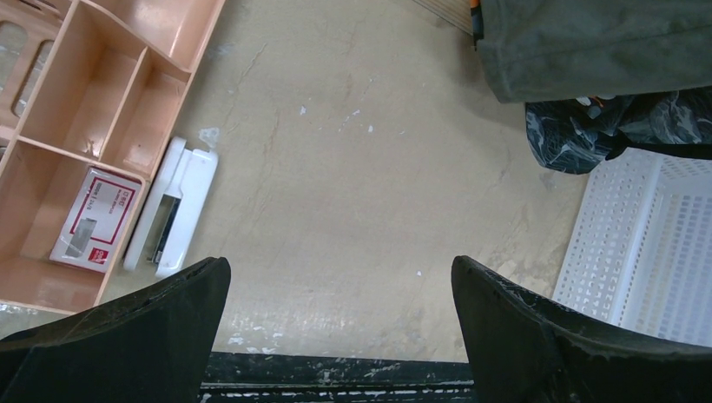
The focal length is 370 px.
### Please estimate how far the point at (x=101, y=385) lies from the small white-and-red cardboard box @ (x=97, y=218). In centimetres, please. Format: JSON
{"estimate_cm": 23.5}

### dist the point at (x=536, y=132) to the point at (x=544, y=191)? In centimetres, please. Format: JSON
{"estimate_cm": 8.1}

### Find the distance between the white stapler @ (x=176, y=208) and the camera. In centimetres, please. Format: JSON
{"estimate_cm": 28.0}

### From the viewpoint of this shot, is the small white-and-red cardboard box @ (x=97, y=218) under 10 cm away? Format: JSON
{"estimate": false}

